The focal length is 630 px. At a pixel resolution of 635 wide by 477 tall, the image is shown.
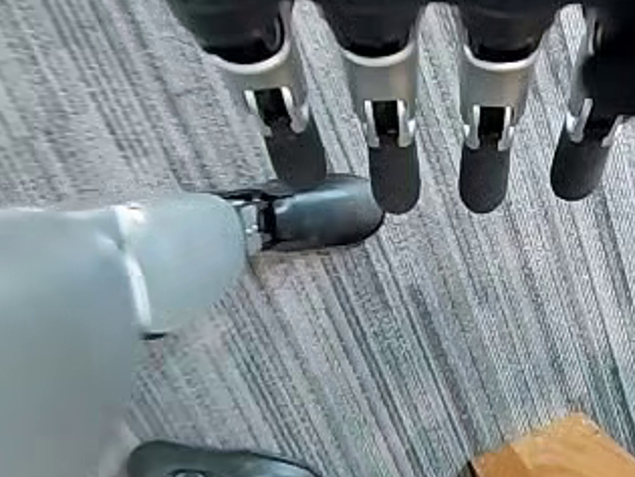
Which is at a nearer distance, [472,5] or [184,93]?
[472,5]

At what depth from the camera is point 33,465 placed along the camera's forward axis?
21.5 centimetres

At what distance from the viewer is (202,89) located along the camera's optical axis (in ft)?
2.023

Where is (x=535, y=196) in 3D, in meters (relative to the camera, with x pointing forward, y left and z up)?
(0.631, -0.223, 0.045)

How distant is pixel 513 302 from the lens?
0.653 m

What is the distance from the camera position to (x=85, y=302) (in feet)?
0.841

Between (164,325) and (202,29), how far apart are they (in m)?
0.247

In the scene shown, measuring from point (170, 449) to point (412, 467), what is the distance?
258 millimetres

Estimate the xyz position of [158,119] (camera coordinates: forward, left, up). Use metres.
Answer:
(0.620, 0.138, 0.104)

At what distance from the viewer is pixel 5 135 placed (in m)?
0.623

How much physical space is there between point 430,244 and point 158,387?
1.020 feet

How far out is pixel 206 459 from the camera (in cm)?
66.6

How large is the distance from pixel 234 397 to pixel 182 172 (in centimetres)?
23.1

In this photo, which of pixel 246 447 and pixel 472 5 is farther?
pixel 246 447

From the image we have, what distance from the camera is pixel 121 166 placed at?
627mm

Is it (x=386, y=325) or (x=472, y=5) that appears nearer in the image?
(x=472, y=5)

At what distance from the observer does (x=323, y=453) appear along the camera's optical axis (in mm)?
679

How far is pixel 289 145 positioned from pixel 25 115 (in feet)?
1.720

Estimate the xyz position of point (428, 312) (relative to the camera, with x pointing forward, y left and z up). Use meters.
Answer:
(0.654, -0.116, -0.078)

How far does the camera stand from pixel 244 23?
0.111 m

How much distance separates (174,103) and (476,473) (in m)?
0.496
